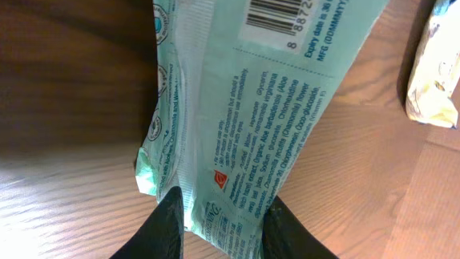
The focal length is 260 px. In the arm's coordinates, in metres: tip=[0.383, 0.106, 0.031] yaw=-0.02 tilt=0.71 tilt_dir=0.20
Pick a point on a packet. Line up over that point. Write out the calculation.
Packet: at (445, 46)
Spot straight below the gripper: (214, 208)
Error right in the picture ≈ 0.338 m
Error up in the picture ≈ 0.054 m
Picture right, in the arm's axes = (cos(yaw), sin(yaw)) = (cos(-0.02), sin(-0.02)) = (1.000, -0.020)
Picture up, in the arm's axes = (-sin(yaw), cos(yaw)) = (0.020, 1.000)
Move = error right × picture right + error up × picture up = 0.338 × (1.000, -0.020) + 0.054 × (0.020, 1.000) = (0.339, 0.047) m
New position = tip + move = (0.383, 0.106) + (0.339, 0.047) = (0.722, 0.153) m
Distance to move = √(0.339² + 0.047²) = 0.342 m
Lined up to begin with (within 0.02 m)? 0.342 ≥ 0.02, so no
